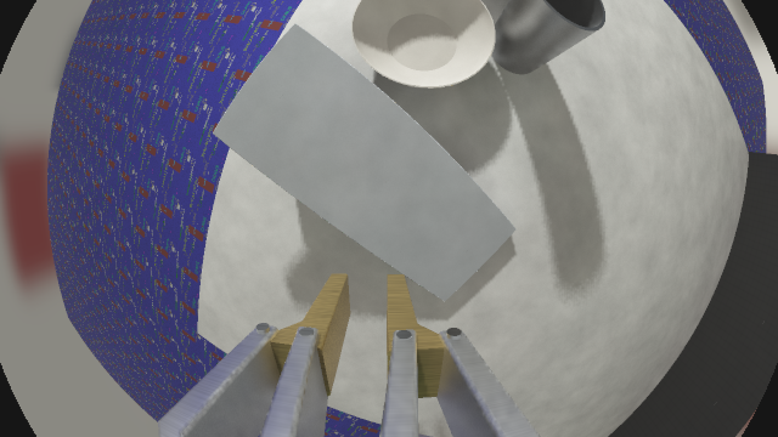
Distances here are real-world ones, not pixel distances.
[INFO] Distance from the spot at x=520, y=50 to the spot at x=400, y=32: 11 cm
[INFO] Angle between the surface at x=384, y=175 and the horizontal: 16°
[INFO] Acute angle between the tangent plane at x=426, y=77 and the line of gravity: 49°
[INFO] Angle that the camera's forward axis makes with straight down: 12°
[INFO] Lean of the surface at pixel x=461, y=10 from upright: 43°
